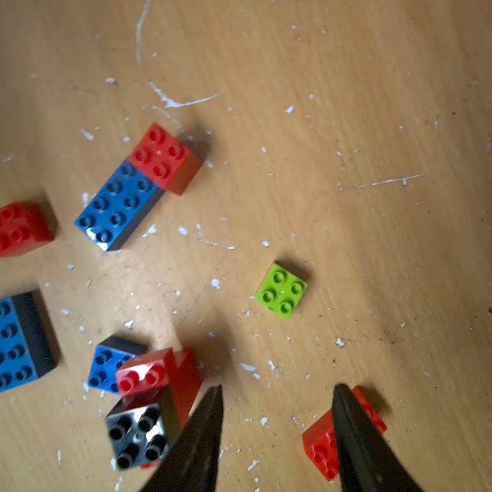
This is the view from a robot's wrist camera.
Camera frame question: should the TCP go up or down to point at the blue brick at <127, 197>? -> In the gripper's camera frame, the direction toward the blue brick at <127, 197> is up.
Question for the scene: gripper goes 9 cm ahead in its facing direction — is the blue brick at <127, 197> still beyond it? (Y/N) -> Y.
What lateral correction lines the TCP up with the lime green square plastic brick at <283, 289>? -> In the left-right direction, the lime green square plastic brick at <283, 289> is displaced from the claw by 0.8 cm to the right.
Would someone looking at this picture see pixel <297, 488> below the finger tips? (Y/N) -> Y.
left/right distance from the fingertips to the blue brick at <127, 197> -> With respect to the gripper tips, the lateral displacement of the blue brick at <127, 197> is 10.7 cm to the left.
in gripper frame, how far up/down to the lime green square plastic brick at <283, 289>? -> In the gripper's own frame, the vertical correction needed to align with the lime green square plastic brick at <283, 289> is 3.7 cm down.
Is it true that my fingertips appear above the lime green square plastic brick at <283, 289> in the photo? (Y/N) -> N.
